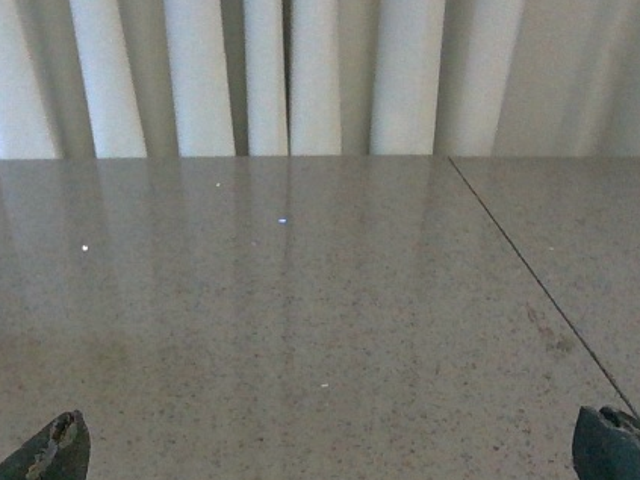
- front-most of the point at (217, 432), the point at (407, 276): the point at (217, 432)
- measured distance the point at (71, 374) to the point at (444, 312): 248 mm
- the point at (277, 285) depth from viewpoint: 450 mm
